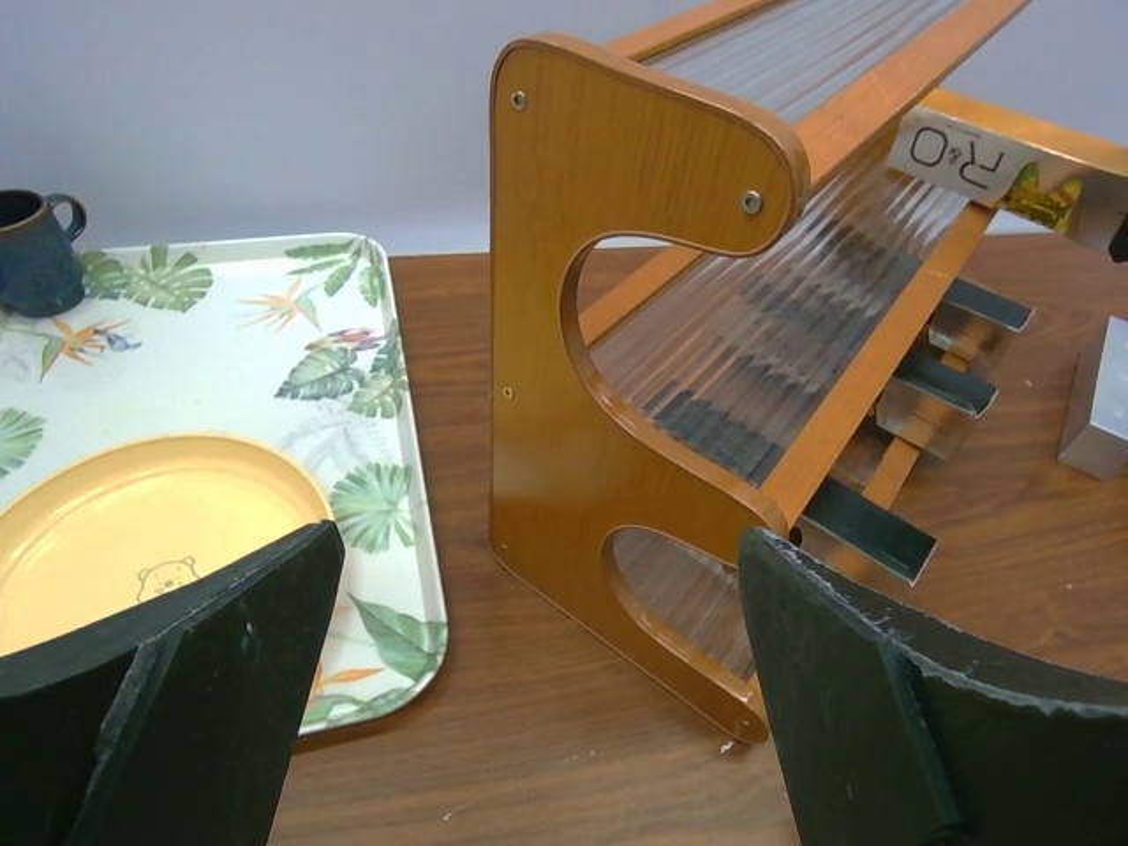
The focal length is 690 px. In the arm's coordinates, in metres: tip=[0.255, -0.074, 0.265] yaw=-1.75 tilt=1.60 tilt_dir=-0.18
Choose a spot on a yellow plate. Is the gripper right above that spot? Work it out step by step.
Yellow plate: pixel (150, 515)
Where the gripper would land: (518, 835)
Gap right in the image: about -0.234 m
Gap up in the image: about 0.167 m
Image right, in the arm's axes = (cos(yaw), sin(yaw)) = (cos(-1.75), sin(-1.75)) = (-0.178, -0.984)
Image up, in the arm's axes = (-sin(yaw), cos(yaw)) = (0.984, -0.178)
Move = gap right * image right + gap up * image up = -0.234 * (-0.178, -0.984) + 0.167 * (0.984, -0.178) = (0.206, 0.201) m
Target = tip + move = (0.255, -0.074) + (0.206, 0.201) = (0.461, 0.127) m
Length of the move = sqrt(0.206^2 + 0.201^2) = 0.288 m
Lined up (within 0.02 m)? 0.288 >= 0.02, so no
